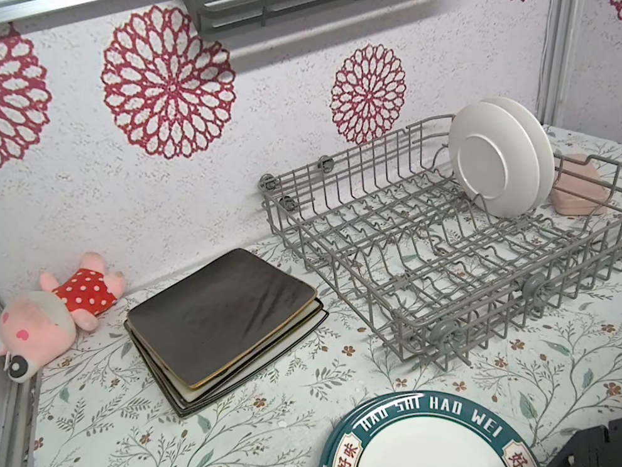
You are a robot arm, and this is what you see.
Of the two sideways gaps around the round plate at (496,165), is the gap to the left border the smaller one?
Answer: no
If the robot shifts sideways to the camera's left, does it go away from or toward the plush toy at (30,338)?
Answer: toward
